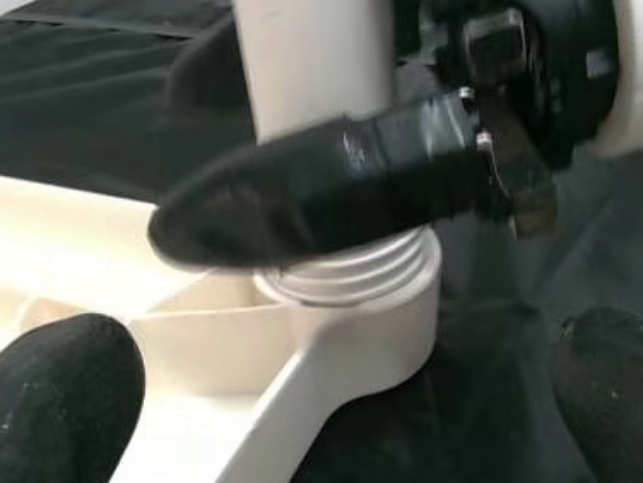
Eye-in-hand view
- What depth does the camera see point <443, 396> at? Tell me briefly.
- From the viewpoint of this photo, point <443, 396> is 20.9 cm away.
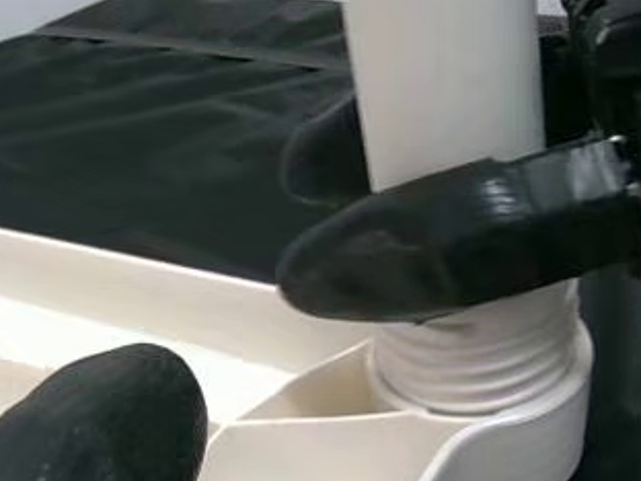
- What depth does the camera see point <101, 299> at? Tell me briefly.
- From the viewpoint of this photo, point <101, 299> is 26.0 cm away.
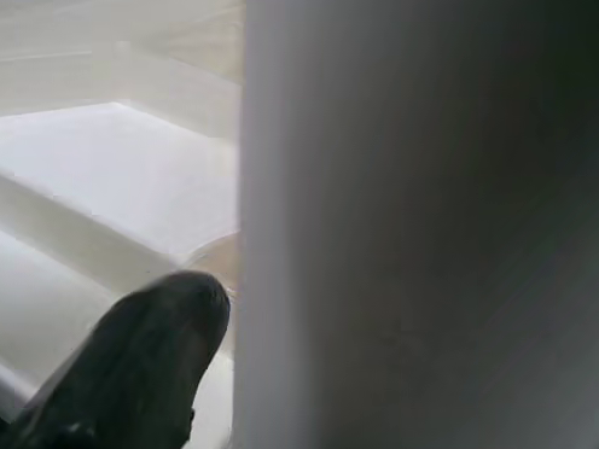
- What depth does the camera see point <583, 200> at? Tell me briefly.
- From the viewpoint of this photo, point <583, 200> is 8.8 cm away.
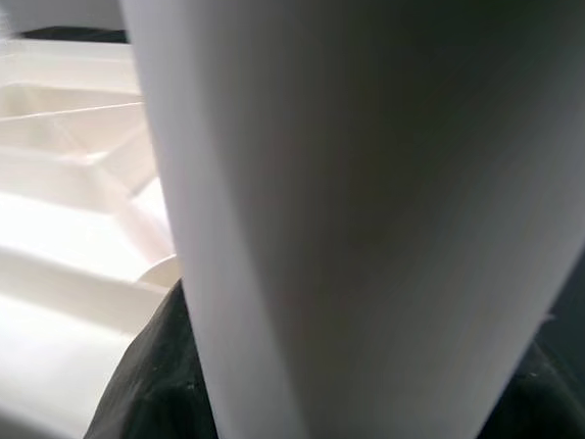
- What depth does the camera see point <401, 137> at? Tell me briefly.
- From the viewpoint of this photo, point <401, 137> is 4.6 cm away.
